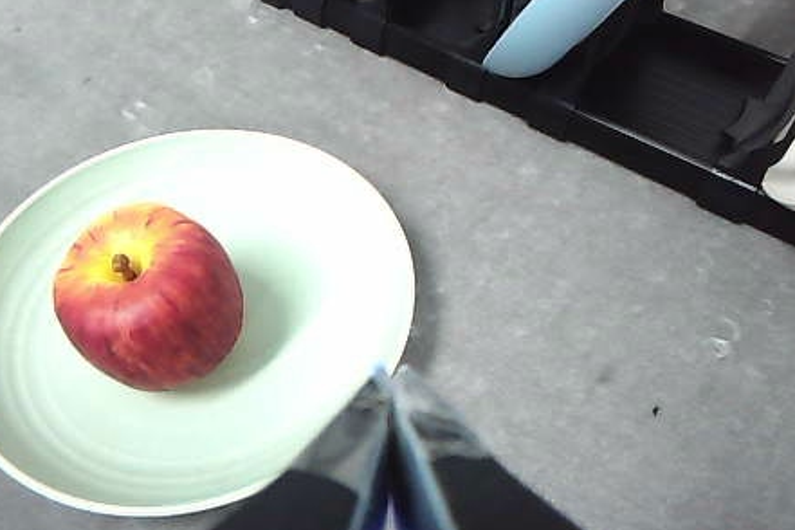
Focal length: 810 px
Does the apple located at (x=148, y=292) stretch wider than 3 centimetres? (yes/no)
Answer: Yes
What's the as-the-crow-flies distance from the apple located at (x=148, y=292) to the green plate located at (x=316, y=244)? Round it. Spell it out.
Answer: Eleven centimetres
Tell me how far into the scene the apple located at (x=148, y=292) sits, measured from the camera. Round it. Spell it out.
Answer: Thirty centimetres
